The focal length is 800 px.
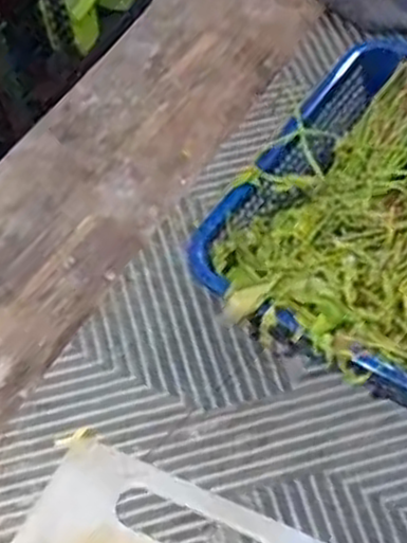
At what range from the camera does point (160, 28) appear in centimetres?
100.1

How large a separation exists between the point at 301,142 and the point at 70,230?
241mm

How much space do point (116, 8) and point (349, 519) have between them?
132.8 cm

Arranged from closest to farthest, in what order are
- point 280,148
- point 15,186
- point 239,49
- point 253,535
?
1. point 253,535
2. point 280,148
3. point 15,186
4. point 239,49

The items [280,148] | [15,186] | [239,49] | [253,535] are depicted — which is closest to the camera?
[253,535]

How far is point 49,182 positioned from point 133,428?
0.291 metres

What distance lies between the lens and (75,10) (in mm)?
1634

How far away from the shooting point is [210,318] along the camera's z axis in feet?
2.400

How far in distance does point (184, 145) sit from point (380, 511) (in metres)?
0.429

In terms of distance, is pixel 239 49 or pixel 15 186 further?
pixel 239 49

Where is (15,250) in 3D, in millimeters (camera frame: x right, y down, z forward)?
(-180, -18, 789)

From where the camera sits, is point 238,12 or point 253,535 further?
point 238,12

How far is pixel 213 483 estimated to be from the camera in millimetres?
636

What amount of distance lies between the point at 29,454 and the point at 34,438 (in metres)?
0.015

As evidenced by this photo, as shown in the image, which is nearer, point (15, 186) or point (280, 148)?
point (280, 148)

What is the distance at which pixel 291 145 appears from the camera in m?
0.732

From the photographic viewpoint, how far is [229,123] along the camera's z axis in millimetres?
878

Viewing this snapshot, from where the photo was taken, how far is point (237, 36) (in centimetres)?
96.3

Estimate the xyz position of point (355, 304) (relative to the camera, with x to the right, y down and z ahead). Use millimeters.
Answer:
(123, 27, 636)

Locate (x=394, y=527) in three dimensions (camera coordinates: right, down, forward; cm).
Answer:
(15.3, 20.4, 60.9)

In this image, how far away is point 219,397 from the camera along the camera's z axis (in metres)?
0.687

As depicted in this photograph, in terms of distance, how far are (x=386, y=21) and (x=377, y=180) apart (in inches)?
11.12

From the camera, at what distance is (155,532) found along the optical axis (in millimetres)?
618
